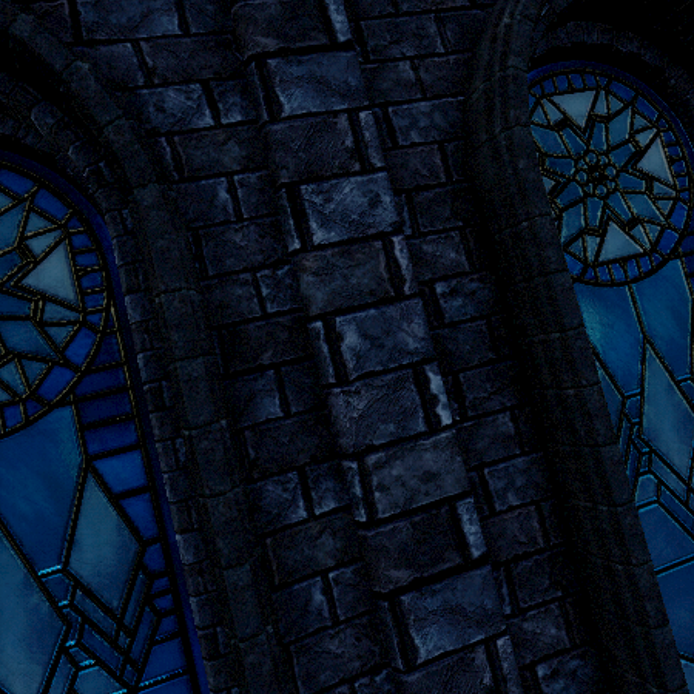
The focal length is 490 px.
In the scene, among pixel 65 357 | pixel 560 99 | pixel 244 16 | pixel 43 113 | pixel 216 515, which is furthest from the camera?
pixel 560 99

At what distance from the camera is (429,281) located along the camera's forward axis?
1897 mm

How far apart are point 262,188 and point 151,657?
6.08 ft

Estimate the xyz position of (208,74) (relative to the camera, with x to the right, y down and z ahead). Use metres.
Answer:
(-0.51, -1.01, 1.75)

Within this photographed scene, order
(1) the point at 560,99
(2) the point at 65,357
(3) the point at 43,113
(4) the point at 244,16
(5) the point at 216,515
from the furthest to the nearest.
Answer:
1. (1) the point at 560,99
2. (2) the point at 65,357
3. (4) the point at 244,16
4. (3) the point at 43,113
5. (5) the point at 216,515

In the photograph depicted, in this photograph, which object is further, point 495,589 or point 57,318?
point 57,318

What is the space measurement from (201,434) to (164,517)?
804 mm

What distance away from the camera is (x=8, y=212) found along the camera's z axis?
1.92m

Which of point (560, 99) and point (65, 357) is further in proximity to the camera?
point (560, 99)

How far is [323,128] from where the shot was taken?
5.80ft

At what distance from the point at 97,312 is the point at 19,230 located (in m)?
0.46

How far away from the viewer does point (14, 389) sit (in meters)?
1.89

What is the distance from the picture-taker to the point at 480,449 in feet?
6.23

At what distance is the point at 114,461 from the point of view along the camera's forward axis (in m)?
1.96

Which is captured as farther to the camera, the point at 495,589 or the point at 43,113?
the point at 495,589

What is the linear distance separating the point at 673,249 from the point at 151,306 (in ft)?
8.58

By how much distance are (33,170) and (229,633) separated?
1900 millimetres

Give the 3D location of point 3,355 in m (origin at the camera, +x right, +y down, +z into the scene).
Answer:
(-1.36, 0.03, 1.89)

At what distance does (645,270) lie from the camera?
2.61 meters

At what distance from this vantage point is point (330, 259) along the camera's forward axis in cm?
174

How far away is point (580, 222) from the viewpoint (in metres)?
2.54

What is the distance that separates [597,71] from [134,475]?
3036 millimetres

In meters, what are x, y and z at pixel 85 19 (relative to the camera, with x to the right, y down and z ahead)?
(-0.94, -1.17, 1.66)
